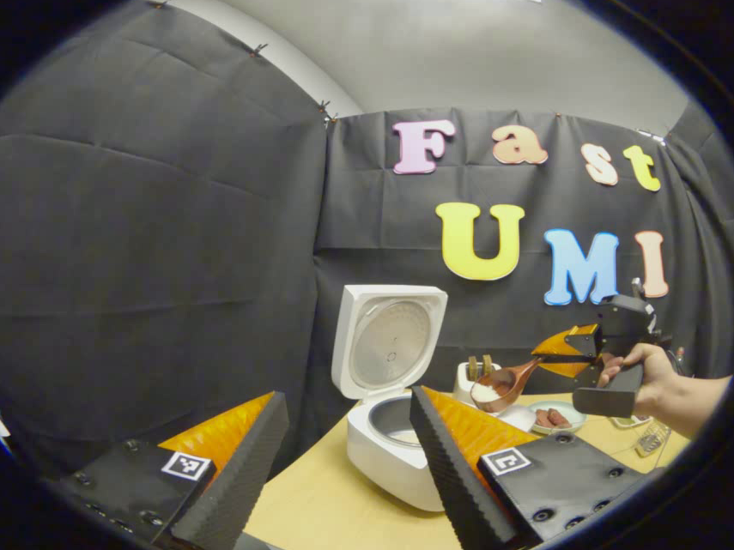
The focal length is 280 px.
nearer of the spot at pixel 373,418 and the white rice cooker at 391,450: white rice cooker at 391,450
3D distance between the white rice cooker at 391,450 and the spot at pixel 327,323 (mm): 787
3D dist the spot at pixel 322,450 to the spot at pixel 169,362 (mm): 469
